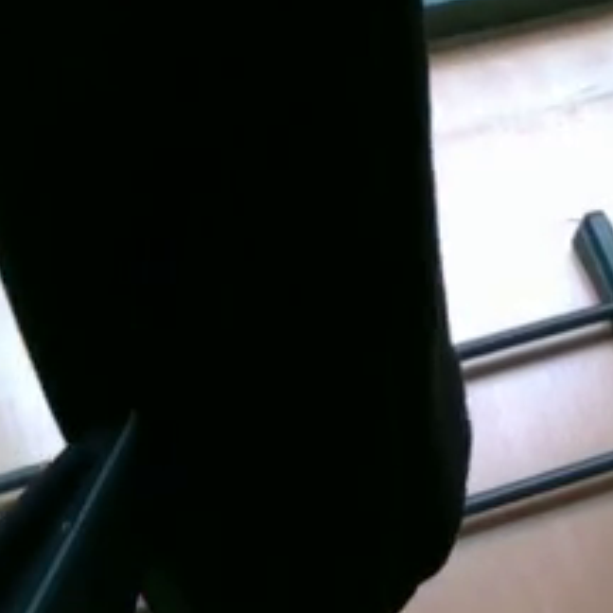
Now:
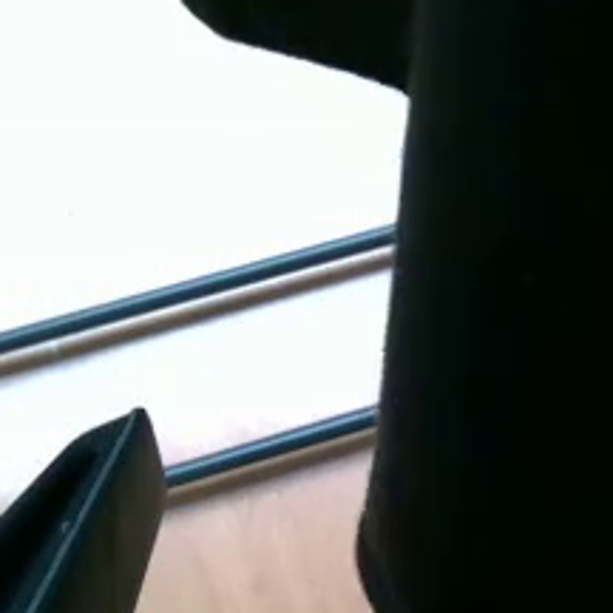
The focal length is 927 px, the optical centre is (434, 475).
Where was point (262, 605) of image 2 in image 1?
out of view
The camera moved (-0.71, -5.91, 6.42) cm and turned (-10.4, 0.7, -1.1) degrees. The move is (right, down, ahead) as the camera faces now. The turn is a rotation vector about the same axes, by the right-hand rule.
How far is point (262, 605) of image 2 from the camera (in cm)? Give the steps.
Match in image 1: out of view, so can't triangulate
Estimated depth ≈ 89.8 cm
